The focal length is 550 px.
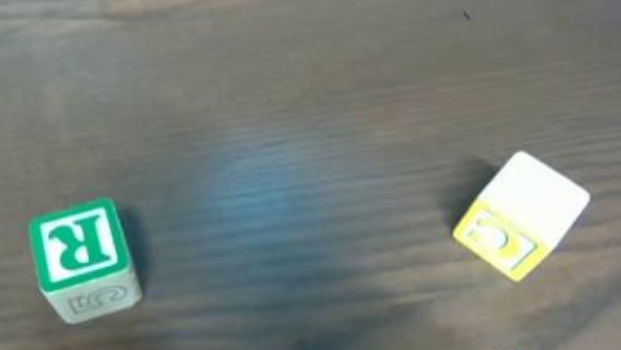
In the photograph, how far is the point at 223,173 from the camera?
0.233 metres

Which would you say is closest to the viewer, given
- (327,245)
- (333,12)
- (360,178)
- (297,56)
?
(327,245)

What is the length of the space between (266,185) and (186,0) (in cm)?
12.8

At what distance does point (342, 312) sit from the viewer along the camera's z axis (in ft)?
0.672

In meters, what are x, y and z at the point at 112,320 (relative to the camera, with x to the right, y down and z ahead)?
(-0.073, 0.054, 0.190)

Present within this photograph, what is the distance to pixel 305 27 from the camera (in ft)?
0.955

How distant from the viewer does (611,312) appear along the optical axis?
0.720ft

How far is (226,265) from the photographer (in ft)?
0.686

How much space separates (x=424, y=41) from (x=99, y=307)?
208mm

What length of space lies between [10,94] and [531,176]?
0.229 m

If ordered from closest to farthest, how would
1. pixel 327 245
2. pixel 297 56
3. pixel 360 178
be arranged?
pixel 327 245 → pixel 360 178 → pixel 297 56

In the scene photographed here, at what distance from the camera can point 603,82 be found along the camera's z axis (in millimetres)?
290

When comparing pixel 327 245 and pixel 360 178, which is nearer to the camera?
pixel 327 245

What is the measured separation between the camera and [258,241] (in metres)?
0.217

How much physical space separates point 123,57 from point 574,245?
0.721ft

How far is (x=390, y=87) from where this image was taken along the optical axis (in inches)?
10.74

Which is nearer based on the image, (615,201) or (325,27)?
(615,201)

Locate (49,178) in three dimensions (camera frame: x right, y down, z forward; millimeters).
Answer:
(-113, 1, 221)

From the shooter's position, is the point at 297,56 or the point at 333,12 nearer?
the point at 297,56

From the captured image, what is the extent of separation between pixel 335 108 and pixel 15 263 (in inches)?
6.15

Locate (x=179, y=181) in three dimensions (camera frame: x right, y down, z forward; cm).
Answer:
(-5.6, 0.3, 22.8)

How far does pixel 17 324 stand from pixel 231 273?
0.082 metres

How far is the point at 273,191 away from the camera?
231mm
